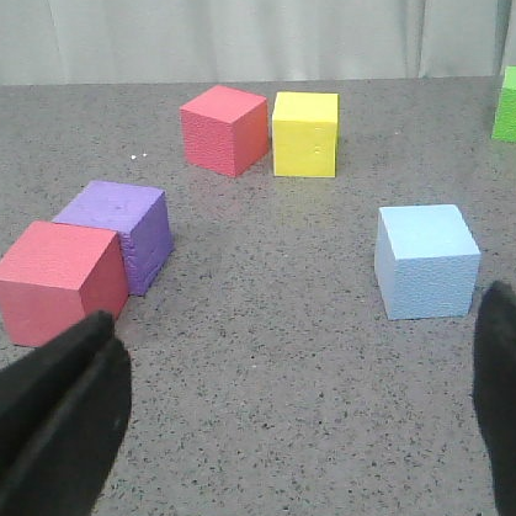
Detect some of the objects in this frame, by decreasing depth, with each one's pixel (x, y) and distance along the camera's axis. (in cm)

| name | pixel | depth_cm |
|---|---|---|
| red cube | [225, 129] | 55.7 |
| yellow cube | [304, 124] | 55.6 |
| purple cube | [138, 214] | 43.6 |
| light blue cube | [426, 258] | 40.6 |

